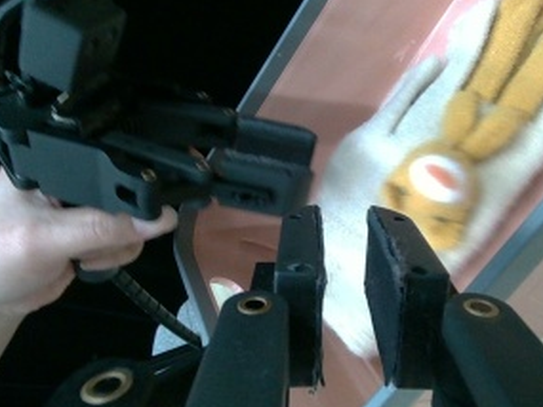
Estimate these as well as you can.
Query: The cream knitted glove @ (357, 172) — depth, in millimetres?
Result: Approximately 220 millimetres.
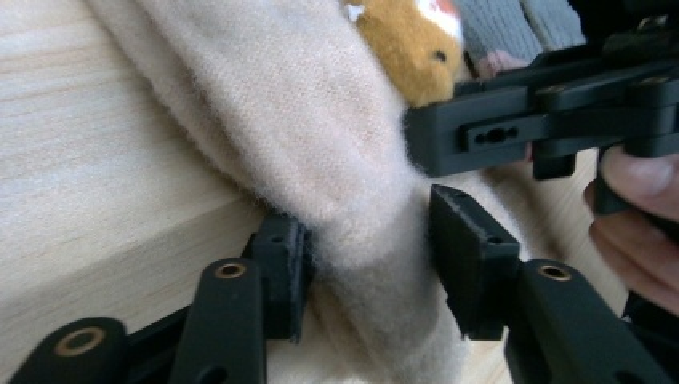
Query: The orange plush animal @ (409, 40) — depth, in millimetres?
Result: Approximately 116 millimetres.
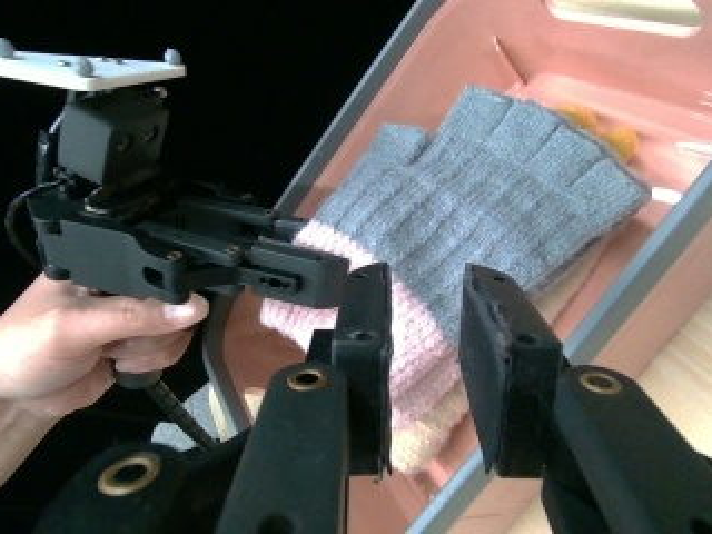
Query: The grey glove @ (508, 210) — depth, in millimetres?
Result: Approximately 212 millimetres.
